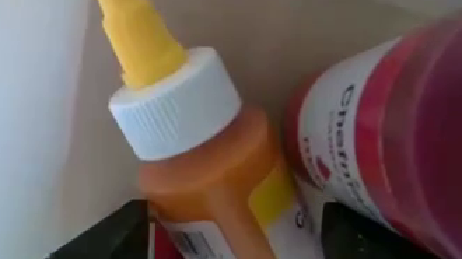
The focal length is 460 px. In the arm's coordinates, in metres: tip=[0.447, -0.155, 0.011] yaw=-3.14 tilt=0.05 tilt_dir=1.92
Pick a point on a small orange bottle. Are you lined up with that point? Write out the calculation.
Small orange bottle: pixel (214, 188)
Going straight down, the gripper lands at: (242, 221)
Offset right in the picture ≈ -0.008 m
Offset up in the picture ≈ 0.016 m
Picture right, in the arm's axes = (cos(yaw), sin(yaw)) = (cos(-3.14), sin(-3.14)) = (-1.000, -0.002)
Picture up, in the arm's axes = (-sin(yaw), cos(yaw)) = (0.002, -1.000)
Move = offset right * picture right + offset up * picture up = -0.008 * (-1.000, -0.002) + 0.016 * (0.002, -1.000) = (0.008, -0.016) m
Goal = tip + move = (0.447, -0.155) + (0.008, -0.016) = (0.455, -0.171) m
Distance to move = sqrt(0.008^2 + (-0.016)^2) = 0.018 m
Lined up (within 0.02 m)? 0.018 < 0.02, so yes
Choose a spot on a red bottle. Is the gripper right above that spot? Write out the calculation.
Red bottle: pixel (452, 135)
Going straight down, the gripper lands at: (242, 221)
Offset right in the picture ≈ 0.020 m
Offset up in the picture ≈ 0.039 m
Picture right, in the arm's axes = (cos(yaw), sin(yaw)) = (cos(-3.14), sin(-3.14)) = (-1.000, -0.002)
Picture up, in the arm's axes = (-sin(yaw), cos(yaw)) = (0.002, -1.000)
Move = offset right * picture right + offset up * picture up = 0.020 * (-1.000, -0.002) + 0.039 * (0.002, -1.000) = (-0.020, -0.039) m
Goal = tip + move = (0.447, -0.155) + (-0.020, -0.039) = (0.427, -0.194) m
Distance to move = sqrt((-0.020)^2 + (-0.039)^2) = 0.044 m
Lined up (within 0.02 m)? 0.044 >= 0.02, so no
